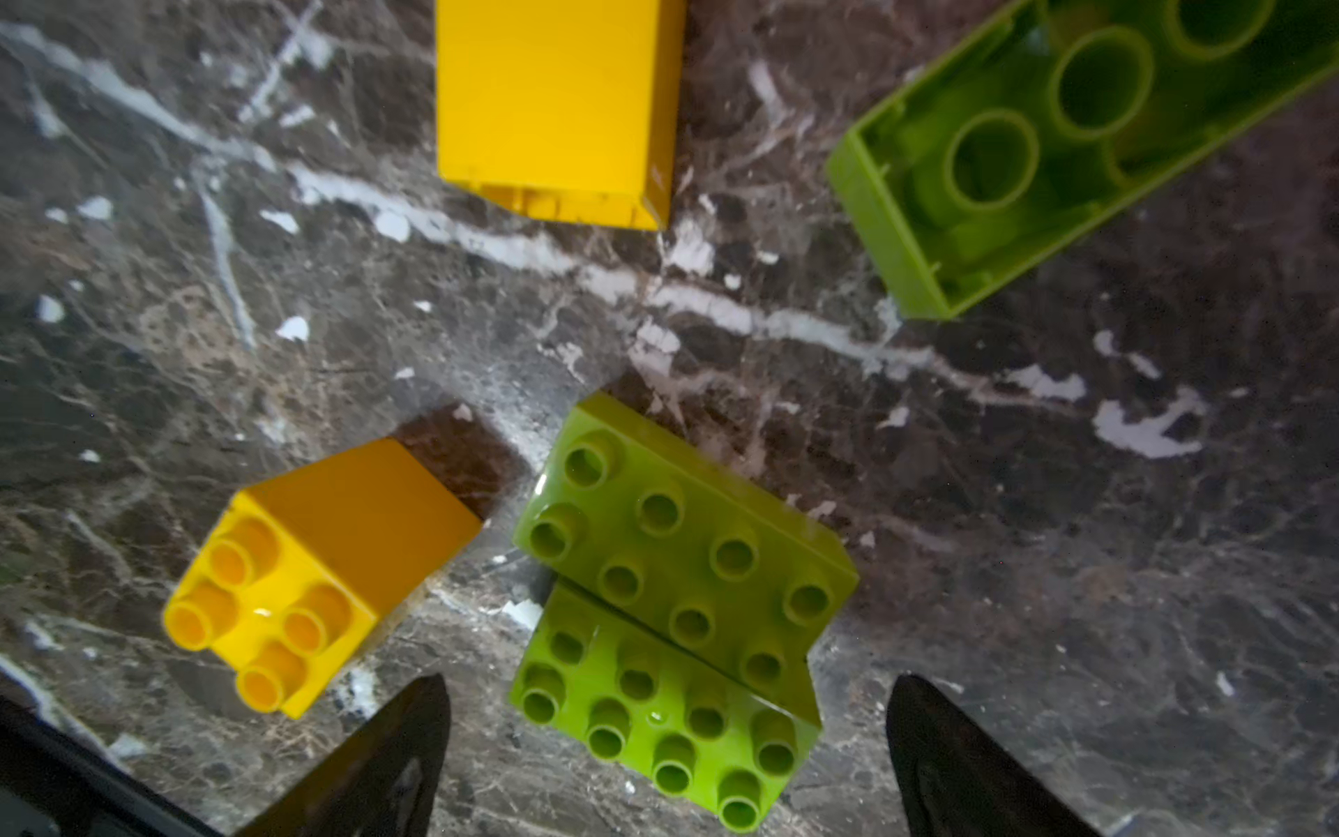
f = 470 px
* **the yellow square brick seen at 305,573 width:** 0.032 metres
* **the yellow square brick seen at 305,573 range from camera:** 0.082 metres
